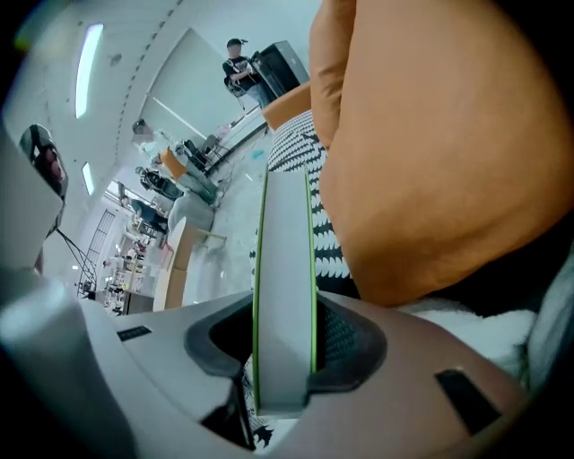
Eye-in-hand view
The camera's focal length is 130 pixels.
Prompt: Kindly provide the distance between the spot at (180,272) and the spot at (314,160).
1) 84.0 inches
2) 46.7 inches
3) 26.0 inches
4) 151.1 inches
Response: 2

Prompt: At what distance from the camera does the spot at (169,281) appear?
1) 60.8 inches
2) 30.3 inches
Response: 2

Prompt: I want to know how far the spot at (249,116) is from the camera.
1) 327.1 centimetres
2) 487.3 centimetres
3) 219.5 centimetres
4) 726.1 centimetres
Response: 3

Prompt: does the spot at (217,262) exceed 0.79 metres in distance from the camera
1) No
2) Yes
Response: 2

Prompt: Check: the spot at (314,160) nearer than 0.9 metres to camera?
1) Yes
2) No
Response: 1

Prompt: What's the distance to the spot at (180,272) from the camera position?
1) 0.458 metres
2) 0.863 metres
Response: 2

